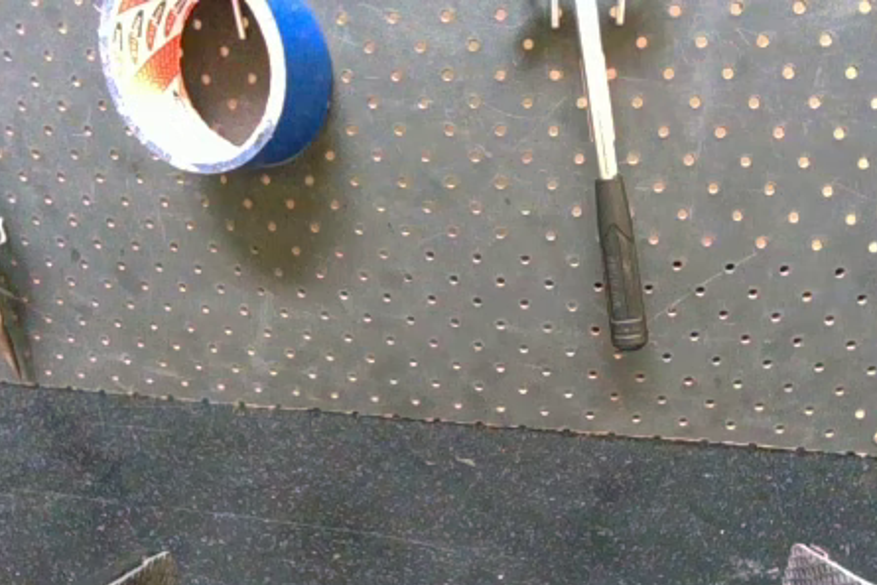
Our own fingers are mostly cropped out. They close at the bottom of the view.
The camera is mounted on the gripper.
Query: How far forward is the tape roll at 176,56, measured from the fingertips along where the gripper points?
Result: The tape roll at 176,56: 0.273 metres.
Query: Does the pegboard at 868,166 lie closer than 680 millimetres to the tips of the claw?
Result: yes
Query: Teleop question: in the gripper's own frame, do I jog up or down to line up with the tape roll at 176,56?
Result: It's up.
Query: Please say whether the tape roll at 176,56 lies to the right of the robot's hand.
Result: no
